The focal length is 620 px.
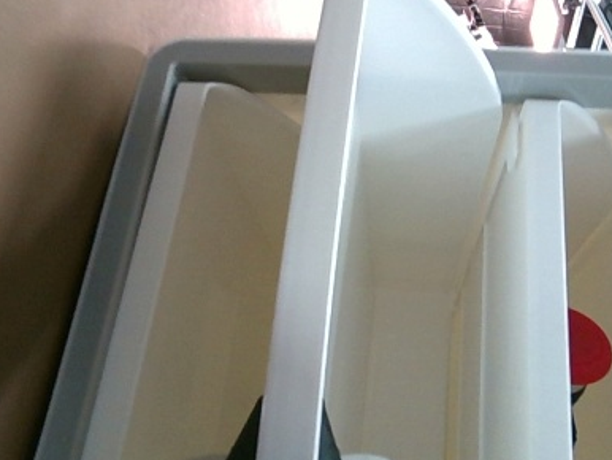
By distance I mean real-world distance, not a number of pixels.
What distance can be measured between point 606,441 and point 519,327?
0.366ft

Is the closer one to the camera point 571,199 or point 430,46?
point 430,46

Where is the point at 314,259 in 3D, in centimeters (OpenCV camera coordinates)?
(0.2, 0.6, 13.9)

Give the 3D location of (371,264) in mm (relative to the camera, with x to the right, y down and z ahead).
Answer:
(36, 18, 333)

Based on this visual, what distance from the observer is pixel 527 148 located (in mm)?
213

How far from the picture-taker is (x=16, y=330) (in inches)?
6.98

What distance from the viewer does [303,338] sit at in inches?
5.20

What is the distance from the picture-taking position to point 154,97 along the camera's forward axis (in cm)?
23.1

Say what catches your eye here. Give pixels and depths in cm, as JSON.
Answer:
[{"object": "white lip", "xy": [325, 287], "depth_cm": 13.6}]

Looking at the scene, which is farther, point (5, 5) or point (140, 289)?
point (140, 289)

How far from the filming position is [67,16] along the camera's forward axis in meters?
0.182

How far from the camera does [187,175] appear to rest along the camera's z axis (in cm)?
22.3

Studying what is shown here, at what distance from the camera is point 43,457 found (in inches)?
7.36

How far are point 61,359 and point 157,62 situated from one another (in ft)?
0.371

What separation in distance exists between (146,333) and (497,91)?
0.145 metres

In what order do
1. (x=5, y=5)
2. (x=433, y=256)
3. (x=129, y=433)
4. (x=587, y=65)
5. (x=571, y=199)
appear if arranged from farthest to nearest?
(x=433, y=256) → (x=571, y=199) → (x=587, y=65) → (x=129, y=433) → (x=5, y=5)

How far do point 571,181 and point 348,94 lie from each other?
0.497 feet

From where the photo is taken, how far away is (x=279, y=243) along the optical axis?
31.6 centimetres
